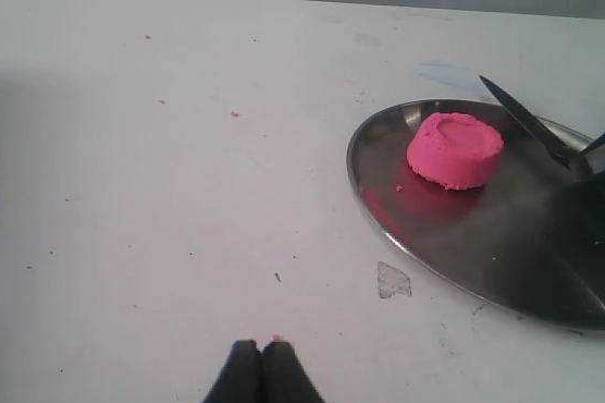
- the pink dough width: 6.3 cm
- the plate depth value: 37.8 cm
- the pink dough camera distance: 39.6 cm
